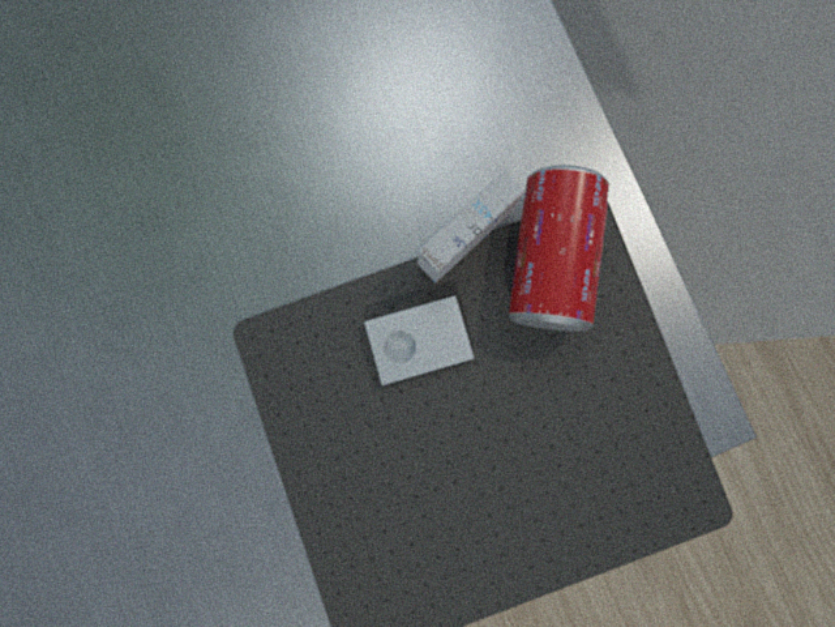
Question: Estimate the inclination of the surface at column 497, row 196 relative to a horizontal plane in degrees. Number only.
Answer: 0

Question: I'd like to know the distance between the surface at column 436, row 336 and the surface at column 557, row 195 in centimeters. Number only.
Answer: 14.8

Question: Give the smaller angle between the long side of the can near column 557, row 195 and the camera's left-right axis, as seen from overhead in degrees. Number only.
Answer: 82

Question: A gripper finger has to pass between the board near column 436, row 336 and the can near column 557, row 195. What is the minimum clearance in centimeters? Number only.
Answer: 3.8

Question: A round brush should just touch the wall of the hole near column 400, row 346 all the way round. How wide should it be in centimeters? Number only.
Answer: 2.7

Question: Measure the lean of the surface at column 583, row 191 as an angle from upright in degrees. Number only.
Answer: 78

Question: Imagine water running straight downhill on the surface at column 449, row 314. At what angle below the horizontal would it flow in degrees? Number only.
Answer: 0

